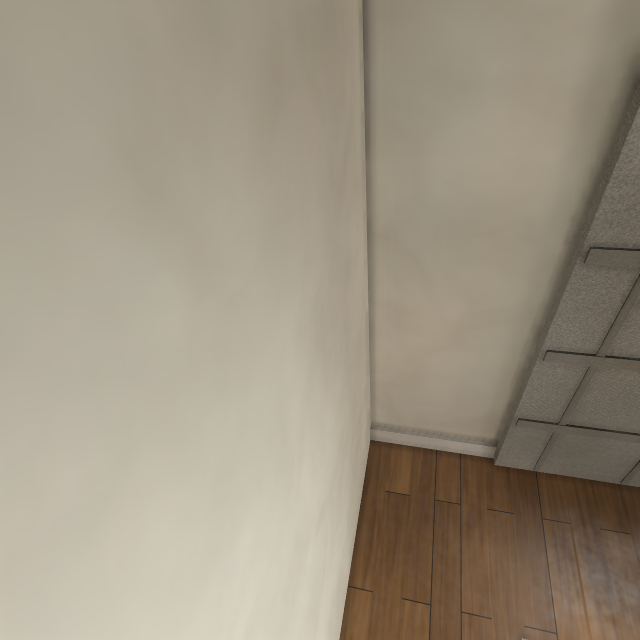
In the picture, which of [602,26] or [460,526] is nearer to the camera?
[602,26]

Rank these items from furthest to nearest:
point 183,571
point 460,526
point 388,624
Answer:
point 460,526 > point 388,624 > point 183,571

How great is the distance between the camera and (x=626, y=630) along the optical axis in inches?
71.62

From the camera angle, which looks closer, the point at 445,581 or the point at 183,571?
the point at 183,571

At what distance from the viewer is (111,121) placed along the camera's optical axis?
284 millimetres

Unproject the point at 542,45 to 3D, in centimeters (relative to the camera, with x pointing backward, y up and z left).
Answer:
(-107.3, 68.1, -55.2)

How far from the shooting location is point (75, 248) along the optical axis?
26.4cm

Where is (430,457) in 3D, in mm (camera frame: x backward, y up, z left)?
(-2440, -775, -623)

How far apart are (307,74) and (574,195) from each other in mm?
1009

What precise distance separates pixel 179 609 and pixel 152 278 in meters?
0.337

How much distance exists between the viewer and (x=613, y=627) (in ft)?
6.005

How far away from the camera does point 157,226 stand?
342 mm

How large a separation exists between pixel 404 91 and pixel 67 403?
1.238 metres

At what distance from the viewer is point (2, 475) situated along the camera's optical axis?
0.229 m

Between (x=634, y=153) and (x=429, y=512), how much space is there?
182.3 cm

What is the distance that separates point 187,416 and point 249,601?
40.2cm

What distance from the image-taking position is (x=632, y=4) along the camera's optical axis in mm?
984

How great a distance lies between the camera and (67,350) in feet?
0.869

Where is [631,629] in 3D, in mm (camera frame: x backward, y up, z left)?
(-1820, -1302, -1310)

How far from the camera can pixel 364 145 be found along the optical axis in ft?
4.376

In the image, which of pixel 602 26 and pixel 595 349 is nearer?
pixel 602 26

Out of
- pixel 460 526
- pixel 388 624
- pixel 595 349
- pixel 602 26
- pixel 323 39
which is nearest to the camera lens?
pixel 323 39

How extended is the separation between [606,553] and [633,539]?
0.524 ft
